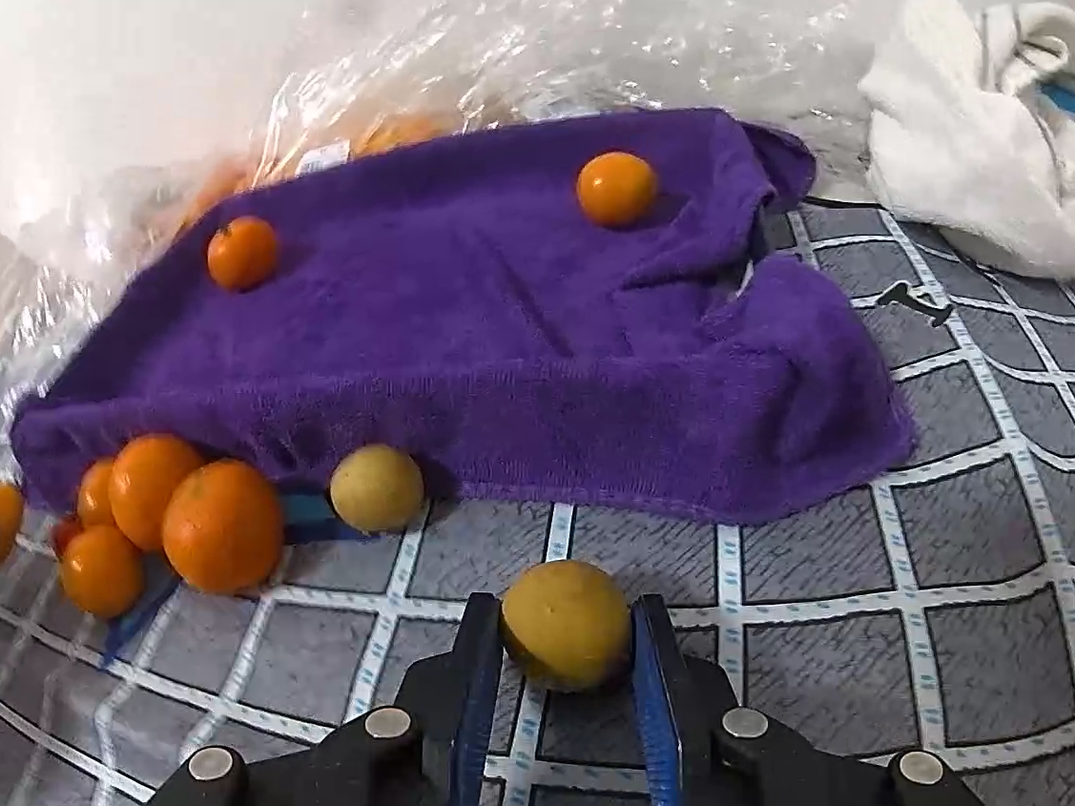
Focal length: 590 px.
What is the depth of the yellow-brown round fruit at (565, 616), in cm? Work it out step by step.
Physical span ~ 2.7 cm
Edge pixels: (559, 560), (574, 689)
Span in pixels = sqrt((574 - 559)**2 + (689 - 560)**2) = 130 px
Distance from the camera = focal length * physical span / span in pixels = 590 * 2.7 / 130 = 12.3 cm
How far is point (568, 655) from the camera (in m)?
0.111
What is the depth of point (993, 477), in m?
0.126
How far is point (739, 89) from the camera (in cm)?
30.5
